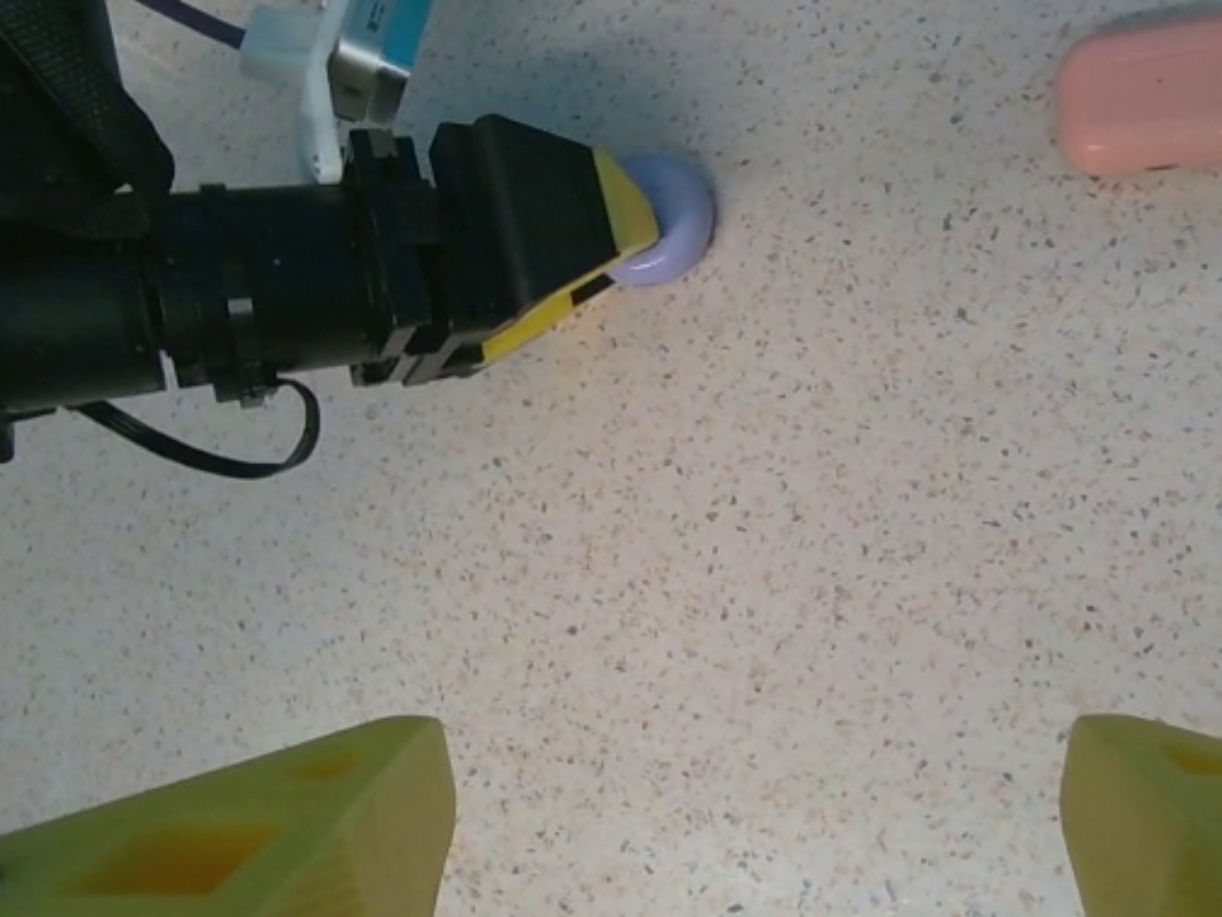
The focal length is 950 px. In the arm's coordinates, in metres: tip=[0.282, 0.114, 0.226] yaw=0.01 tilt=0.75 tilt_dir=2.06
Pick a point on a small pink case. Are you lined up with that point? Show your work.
Small pink case: at (1160, 95)
Going straight down, the gripper lands at: (1037, 644)
Gap right in the picture ≈ 0.049 m
Gap up in the picture ≈ 0.157 m
Picture right, in the arm's axes = (cos(yaw), sin(yaw)) = (cos(0.01), sin(0.01)) = (1.000, 0.010)
Picture up, in the arm's axes = (-sin(yaw), cos(yaw)) = (-0.010, 1.000)
Move = gap right × picture right + gap up × picture up = 0.049 × (1.000, 0.010) + 0.157 × (-0.010, 1.000) = (0.047, 0.157) m
New position = tip + move = (0.282, 0.114) + (0.047, 0.157) = (0.329, 0.271) m
Distance to move = √(0.047² + 0.157²) = 0.164 m
Lined up (within 0.02 m)? 0.164 ≥ 0.02, so no
